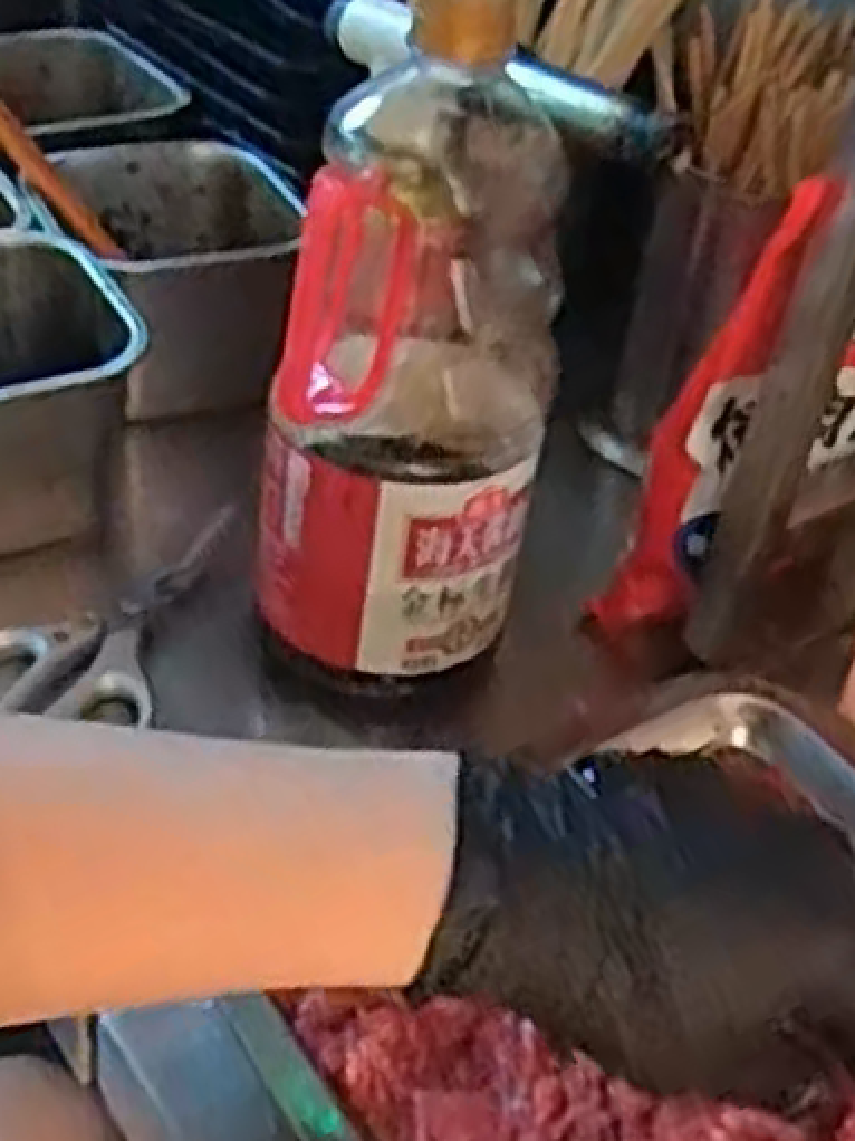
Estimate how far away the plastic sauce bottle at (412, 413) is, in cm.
55.4
